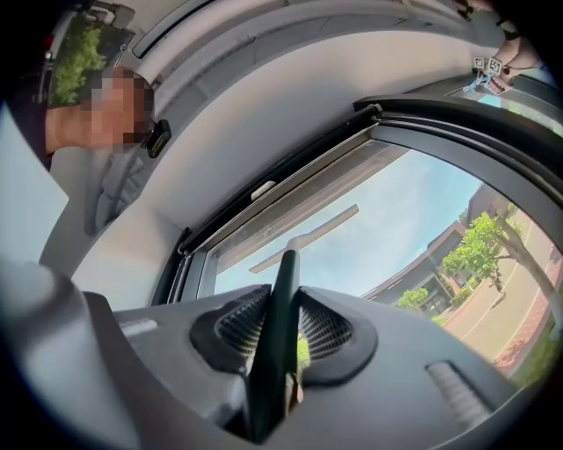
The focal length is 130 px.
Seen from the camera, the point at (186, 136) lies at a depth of 0.341 m.
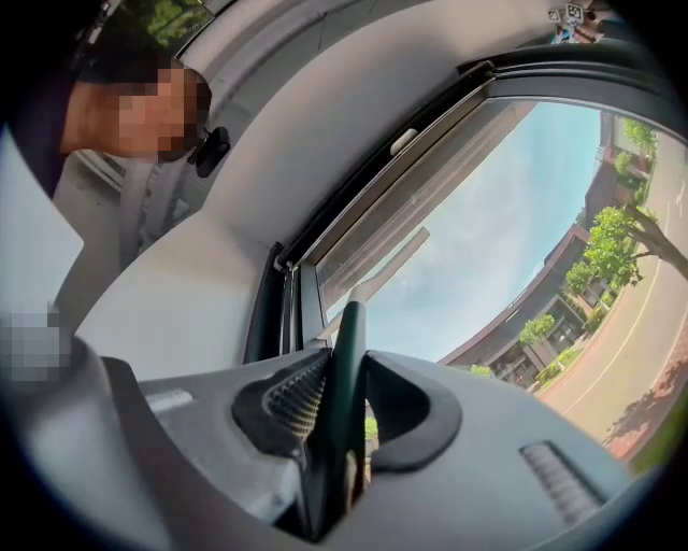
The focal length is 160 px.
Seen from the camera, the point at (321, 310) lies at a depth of 0.346 m.
